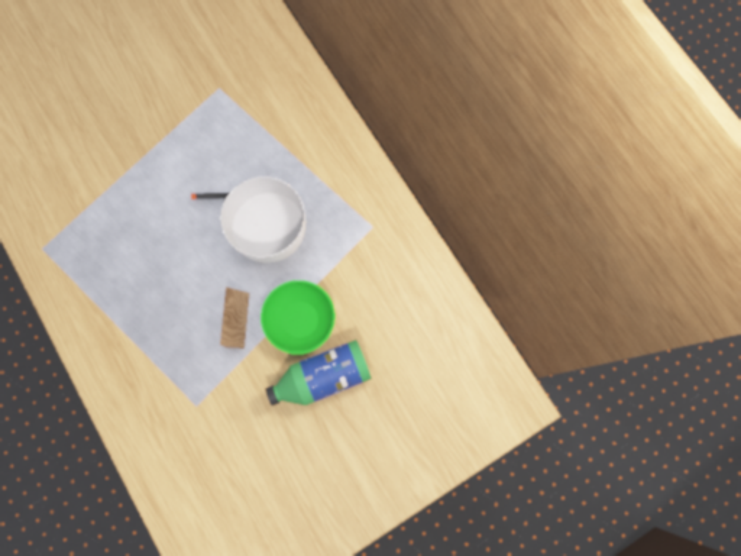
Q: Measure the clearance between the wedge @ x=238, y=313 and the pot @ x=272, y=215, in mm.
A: about 54 millimeters
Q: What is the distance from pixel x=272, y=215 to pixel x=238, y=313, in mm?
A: about 179 millimeters
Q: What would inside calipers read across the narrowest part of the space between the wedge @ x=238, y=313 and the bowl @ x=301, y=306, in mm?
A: about 39 millimeters
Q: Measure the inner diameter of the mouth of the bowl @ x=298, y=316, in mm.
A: about 111 millimeters
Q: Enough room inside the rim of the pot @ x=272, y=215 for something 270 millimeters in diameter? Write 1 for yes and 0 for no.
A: 0
